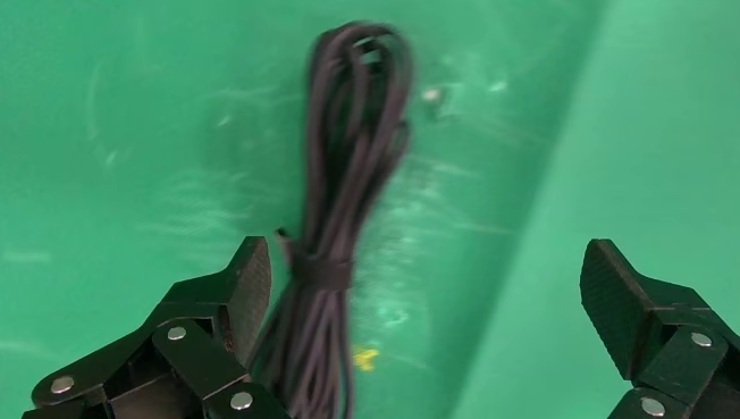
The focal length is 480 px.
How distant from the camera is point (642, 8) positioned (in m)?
0.191

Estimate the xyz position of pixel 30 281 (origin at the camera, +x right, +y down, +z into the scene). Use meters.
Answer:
(-0.148, 0.031, 0.222)

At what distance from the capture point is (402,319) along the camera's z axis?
0.774 ft

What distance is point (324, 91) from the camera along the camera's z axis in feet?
0.597

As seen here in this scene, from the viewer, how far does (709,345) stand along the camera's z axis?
9.7cm

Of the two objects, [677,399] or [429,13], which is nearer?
[677,399]

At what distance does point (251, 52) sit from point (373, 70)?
48 mm

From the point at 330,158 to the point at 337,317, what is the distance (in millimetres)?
65

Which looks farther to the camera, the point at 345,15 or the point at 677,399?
the point at 345,15

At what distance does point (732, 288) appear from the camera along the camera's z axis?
23.1 cm

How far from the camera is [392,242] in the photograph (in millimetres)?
222

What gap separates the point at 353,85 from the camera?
181mm

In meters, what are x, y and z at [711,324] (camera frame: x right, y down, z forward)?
(0.077, 0.026, 0.107)

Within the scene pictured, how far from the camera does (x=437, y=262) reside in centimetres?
22.5

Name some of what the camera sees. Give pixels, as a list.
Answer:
- data cable [338,240]

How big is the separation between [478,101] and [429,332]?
4.46 inches
